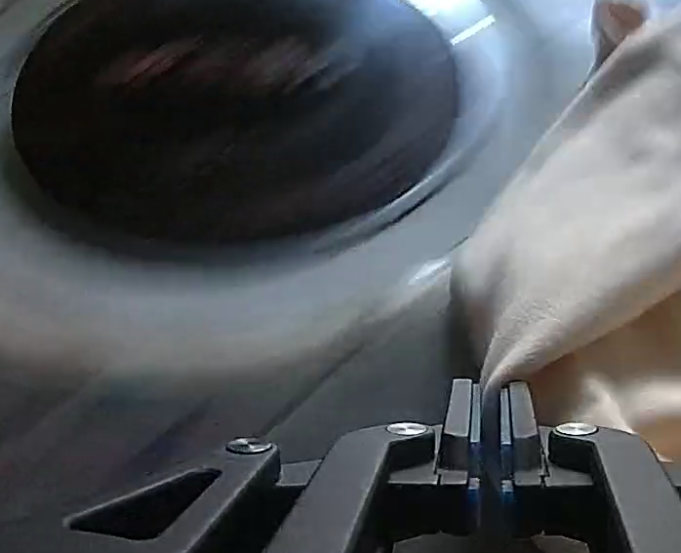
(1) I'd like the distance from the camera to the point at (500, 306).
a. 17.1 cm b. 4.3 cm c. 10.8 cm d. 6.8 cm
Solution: a. 17.1 cm
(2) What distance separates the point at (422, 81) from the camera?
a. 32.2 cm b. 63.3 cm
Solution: a. 32.2 cm
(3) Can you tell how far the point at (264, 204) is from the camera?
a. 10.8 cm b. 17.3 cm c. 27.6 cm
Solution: c. 27.6 cm
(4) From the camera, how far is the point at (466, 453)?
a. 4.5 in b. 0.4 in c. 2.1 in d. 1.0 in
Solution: a. 4.5 in
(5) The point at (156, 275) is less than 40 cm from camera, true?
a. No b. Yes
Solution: b. Yes
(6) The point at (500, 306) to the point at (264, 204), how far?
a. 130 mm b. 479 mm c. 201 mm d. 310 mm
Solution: a. 130 mm
